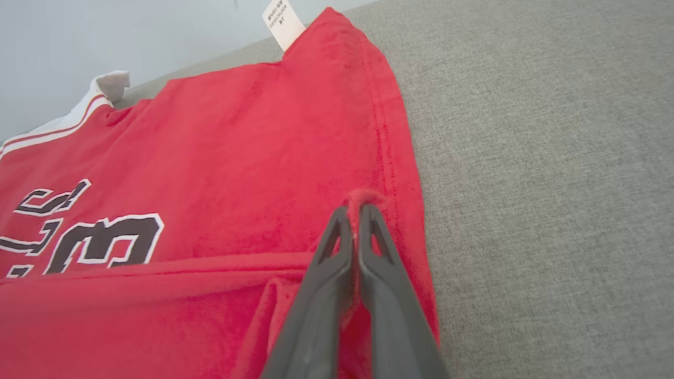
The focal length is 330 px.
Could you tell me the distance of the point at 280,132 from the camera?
0.681ft

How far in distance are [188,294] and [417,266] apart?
10.5 cm

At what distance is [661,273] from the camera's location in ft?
0.32

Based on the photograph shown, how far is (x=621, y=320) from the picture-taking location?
95mm

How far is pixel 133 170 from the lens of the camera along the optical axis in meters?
0.24

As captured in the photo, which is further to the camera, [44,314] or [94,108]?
[94,108]

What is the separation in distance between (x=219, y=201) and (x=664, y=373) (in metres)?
0.20

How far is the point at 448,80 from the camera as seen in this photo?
19.0 centimetres

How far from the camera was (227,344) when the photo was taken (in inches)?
5.36

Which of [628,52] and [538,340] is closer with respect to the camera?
[538,340]

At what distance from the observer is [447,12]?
0.804 feet

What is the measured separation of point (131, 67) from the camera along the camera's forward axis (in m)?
0.53

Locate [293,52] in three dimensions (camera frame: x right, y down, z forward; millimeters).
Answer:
(-31, -99, 244)

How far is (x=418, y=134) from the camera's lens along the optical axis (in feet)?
0.56

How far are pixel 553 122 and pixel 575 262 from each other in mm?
72

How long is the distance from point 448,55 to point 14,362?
0.966 ft

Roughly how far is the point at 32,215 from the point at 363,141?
0.25m

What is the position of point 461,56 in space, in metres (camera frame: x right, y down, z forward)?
(0.078, -0.083, 0.200)

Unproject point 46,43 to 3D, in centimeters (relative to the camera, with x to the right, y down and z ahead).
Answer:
(-42.3, -21.3, 50.8)

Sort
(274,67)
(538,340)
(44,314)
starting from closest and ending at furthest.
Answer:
(538,340) < (44,314) < (274,67)

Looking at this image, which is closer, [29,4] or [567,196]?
[567,196]

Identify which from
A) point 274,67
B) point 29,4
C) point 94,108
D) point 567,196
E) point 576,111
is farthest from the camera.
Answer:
point 29,4

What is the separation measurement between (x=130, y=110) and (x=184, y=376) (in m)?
0.25
